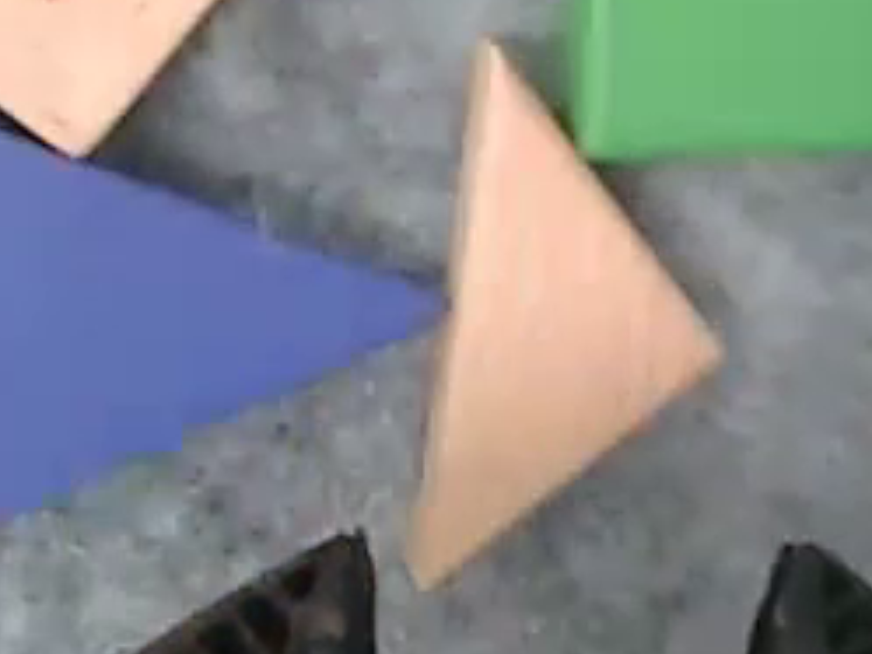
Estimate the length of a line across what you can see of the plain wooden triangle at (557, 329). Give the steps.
Real size ≈ 2.4 cm
Endpoints: (454, 315), (718, 351)
Apparent size = sqrt((718 - 454)^2 + (351 - 315)^2) = 266 px
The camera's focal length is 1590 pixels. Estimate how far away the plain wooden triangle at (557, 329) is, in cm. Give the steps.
Depth = focal length * real size / apparent size = 1590 * 2.4 / 266 = 14.3 cm
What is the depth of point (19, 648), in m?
0.149
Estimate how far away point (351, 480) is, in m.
0.150
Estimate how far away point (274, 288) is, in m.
0.135
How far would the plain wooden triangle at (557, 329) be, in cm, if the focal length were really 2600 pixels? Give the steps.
Depth = focal length * real size / apparent size = 2600 * 2.4 / 266 = 23.5 cm
